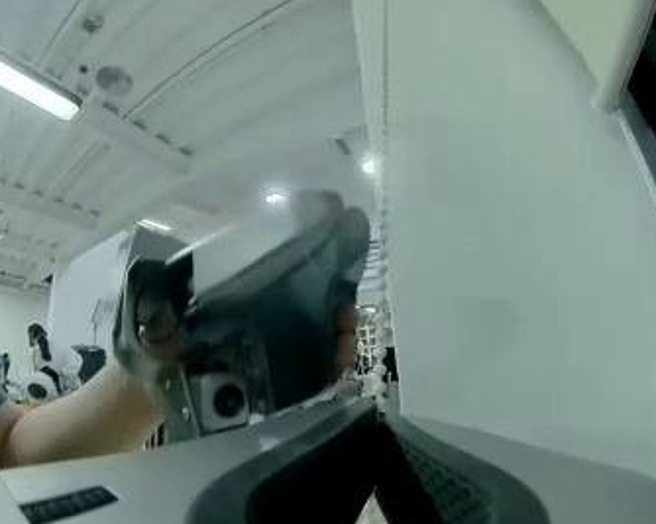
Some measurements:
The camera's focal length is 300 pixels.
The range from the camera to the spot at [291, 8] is 119.3cm.
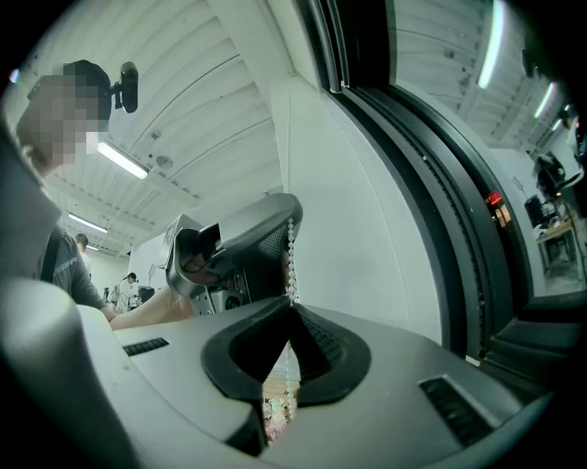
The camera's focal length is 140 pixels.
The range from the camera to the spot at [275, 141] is 141.4cm.
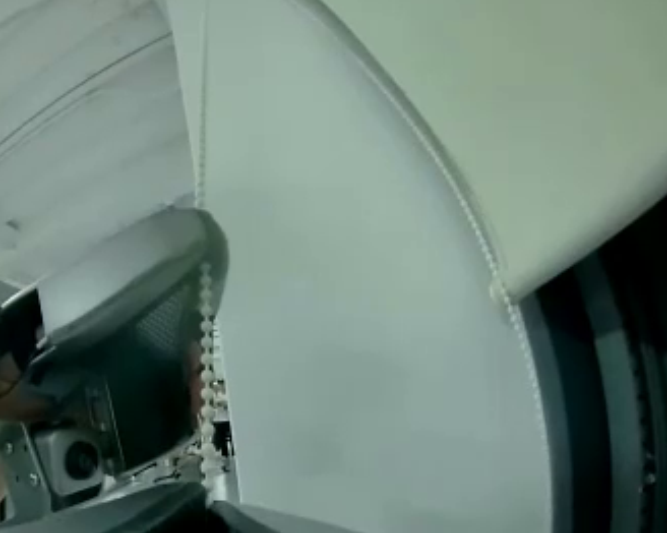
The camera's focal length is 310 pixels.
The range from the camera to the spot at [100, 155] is 144.1cm.
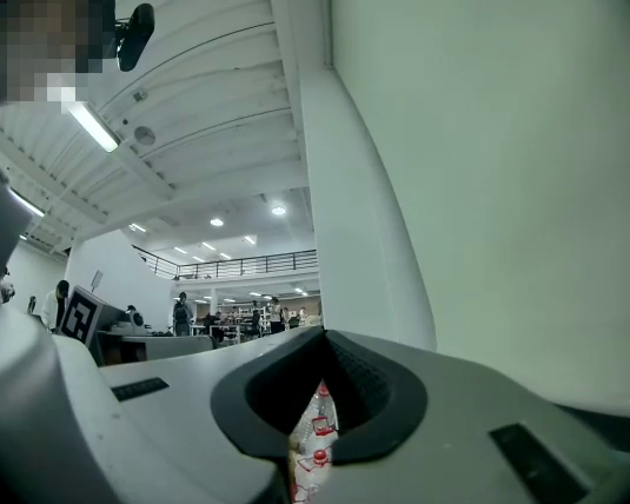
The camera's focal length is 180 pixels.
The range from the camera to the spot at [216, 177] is 185.2cm.
